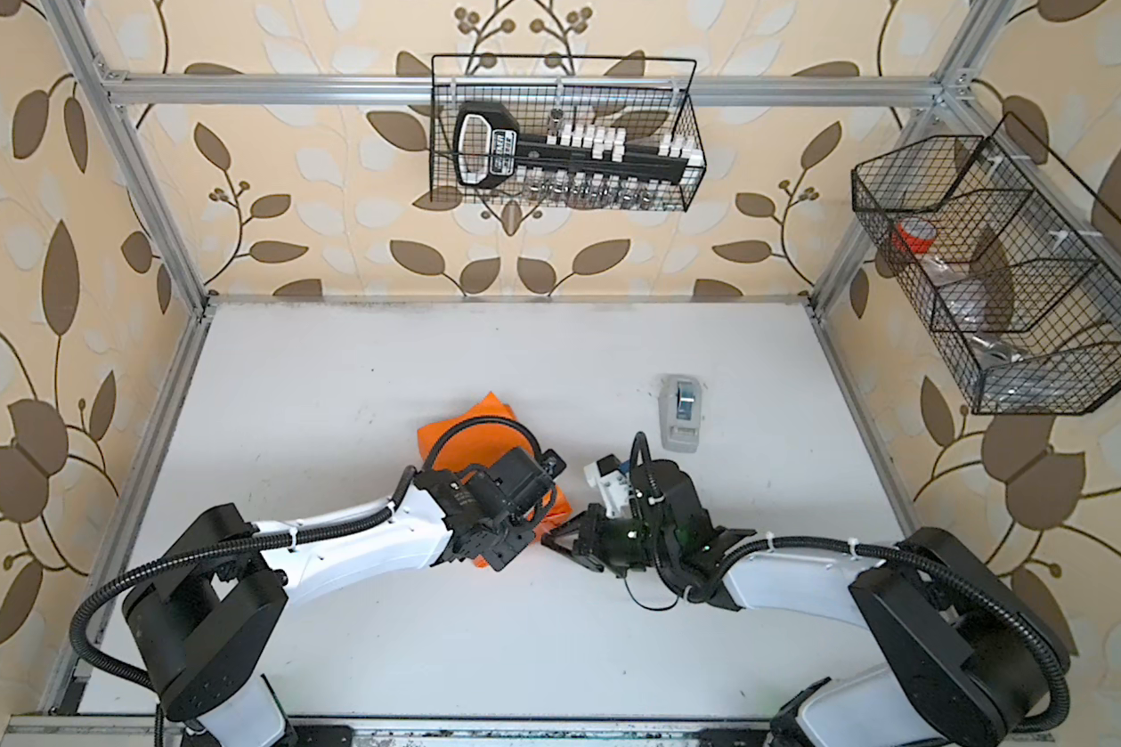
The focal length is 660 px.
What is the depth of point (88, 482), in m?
0.944
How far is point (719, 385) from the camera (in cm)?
110.3
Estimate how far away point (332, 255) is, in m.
1.179
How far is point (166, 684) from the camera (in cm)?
44.6
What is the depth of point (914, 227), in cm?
88.2
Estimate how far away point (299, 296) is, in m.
1.253
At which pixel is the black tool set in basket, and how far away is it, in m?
(488, 150), 0.861 m
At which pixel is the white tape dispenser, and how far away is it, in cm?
(680, 395), 102.3 cm
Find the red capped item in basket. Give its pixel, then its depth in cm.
(914, 231), 88.6 cm
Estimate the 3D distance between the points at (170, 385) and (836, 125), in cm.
117.0
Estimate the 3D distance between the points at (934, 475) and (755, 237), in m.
0.467
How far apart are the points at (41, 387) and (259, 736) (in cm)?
51.9
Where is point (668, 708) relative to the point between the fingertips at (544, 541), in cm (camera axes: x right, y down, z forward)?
14.1, 18.1, -8.1
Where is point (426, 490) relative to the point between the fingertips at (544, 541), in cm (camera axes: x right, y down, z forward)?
-14.1, -12.0, -26.7
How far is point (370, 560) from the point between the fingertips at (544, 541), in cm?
40.2
